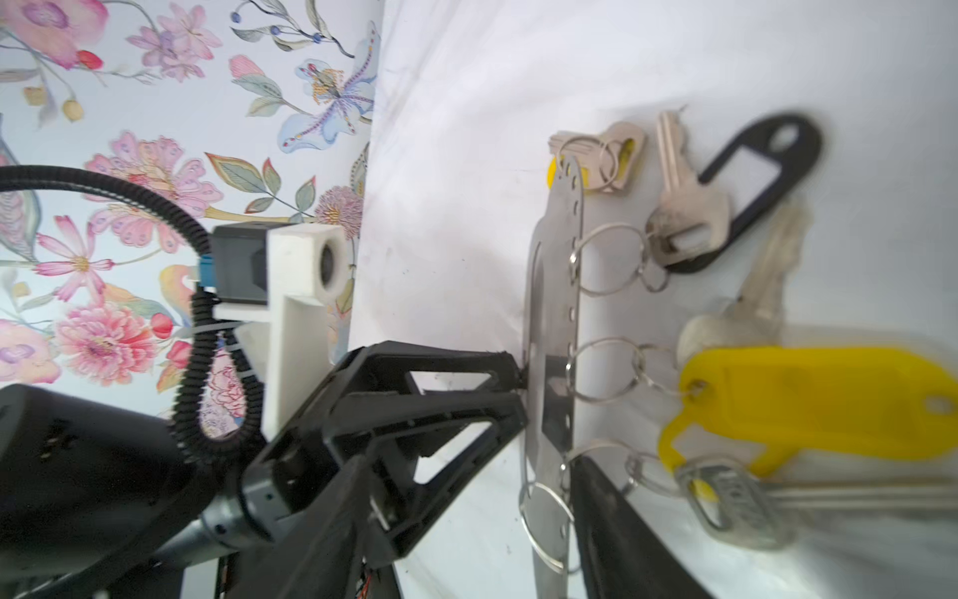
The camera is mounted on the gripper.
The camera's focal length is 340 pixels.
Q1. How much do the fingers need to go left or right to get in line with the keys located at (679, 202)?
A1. right by 73 millimeters

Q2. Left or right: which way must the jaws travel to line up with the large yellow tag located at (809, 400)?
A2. right

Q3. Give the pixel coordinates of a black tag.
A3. (751, 171)

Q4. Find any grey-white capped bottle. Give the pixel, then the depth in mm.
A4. no grey-white capped bottle in view

